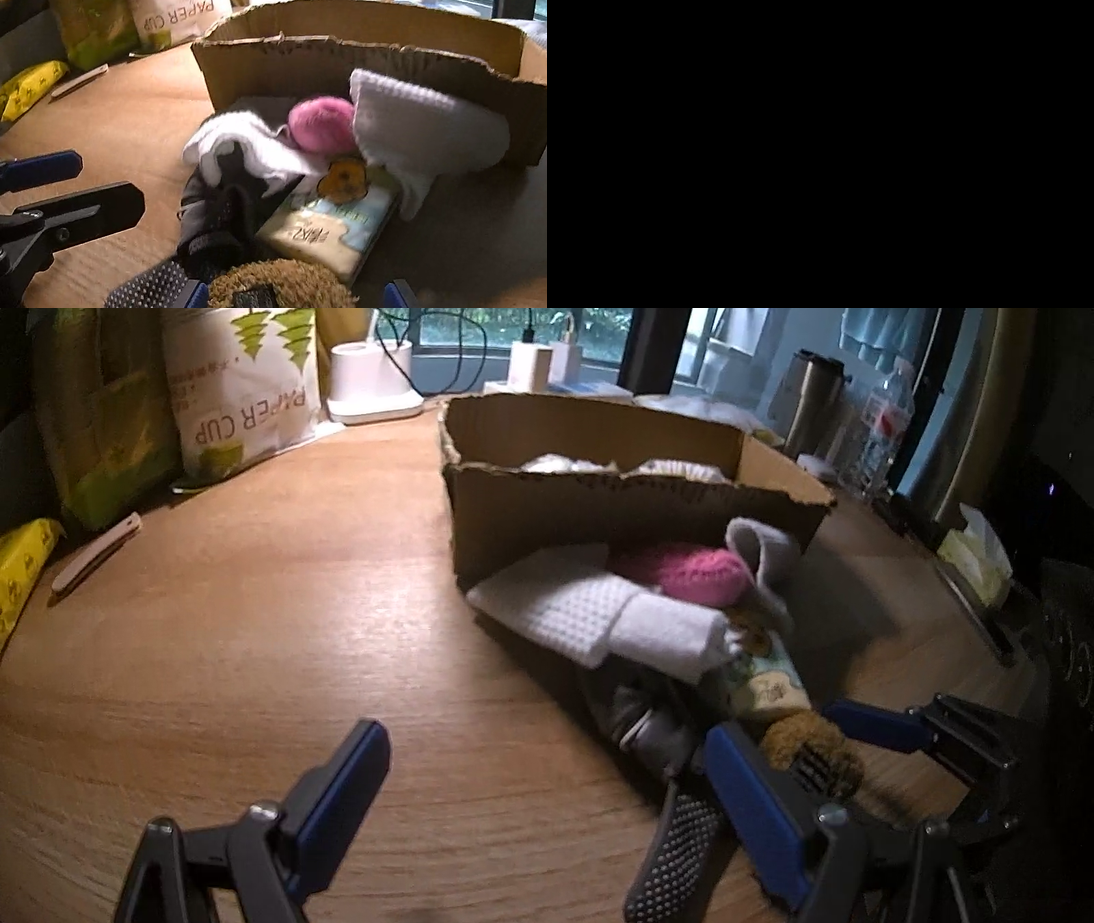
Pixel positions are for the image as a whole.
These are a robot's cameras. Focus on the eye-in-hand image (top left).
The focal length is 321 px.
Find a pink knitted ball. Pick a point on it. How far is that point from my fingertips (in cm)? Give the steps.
Where the fingertips would meet: pixel (298, 286), depth ≈ 12.9 cm
Pink knitted ball: pixel (322, 125), depth ≈ 15.3 cm
Forward = object depth − fingertip depth = 15.3 − 12.9 = 2.4 cm
Right of the fingertips ≈ 1.2 cm
Down from the fingertips ≈ -7.2 cm
Distance = √(forward² + right² + down²) = √(2.4² + 1.2² + (-7.2)²) = 7.7 cm
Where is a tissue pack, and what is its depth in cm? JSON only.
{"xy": [327, 234], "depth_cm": 13.4}
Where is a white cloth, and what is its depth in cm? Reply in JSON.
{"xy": [244, 145], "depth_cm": 14.3}
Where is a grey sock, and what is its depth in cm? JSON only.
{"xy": [426, 125], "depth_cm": 14.3}
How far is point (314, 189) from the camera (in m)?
0.151
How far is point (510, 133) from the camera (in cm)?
16.5
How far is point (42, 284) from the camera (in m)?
0.157
